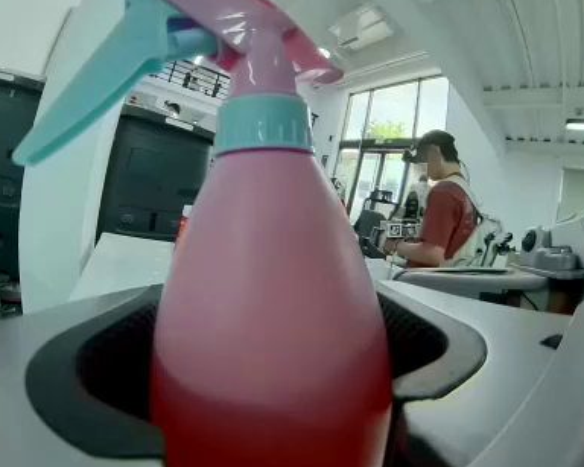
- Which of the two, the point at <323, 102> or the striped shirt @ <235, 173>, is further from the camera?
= striped shirt not found
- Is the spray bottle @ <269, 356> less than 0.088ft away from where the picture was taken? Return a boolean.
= false
